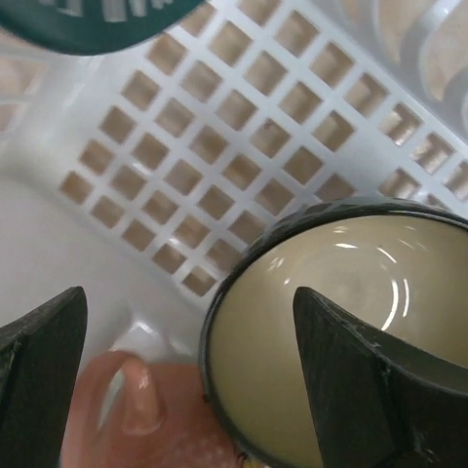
[request] From the wrist camera view, how far is the dish rack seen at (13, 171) from the fingertips? Give it in inches. Reply in plain English.
[reply] About 4.5 inches straight-line.
